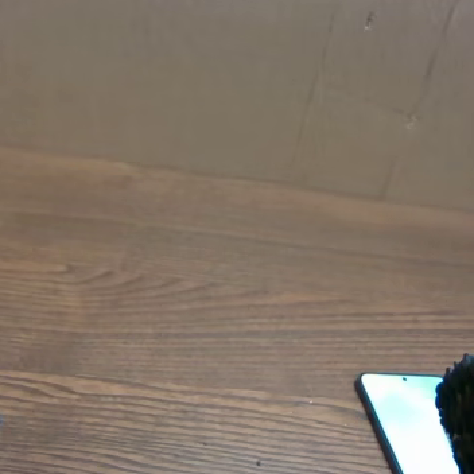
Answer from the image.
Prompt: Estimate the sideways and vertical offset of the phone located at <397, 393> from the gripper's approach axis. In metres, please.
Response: 0.139 metres to the right, 0.171 metres down

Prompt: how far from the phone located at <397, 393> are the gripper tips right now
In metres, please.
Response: 0.273 metres

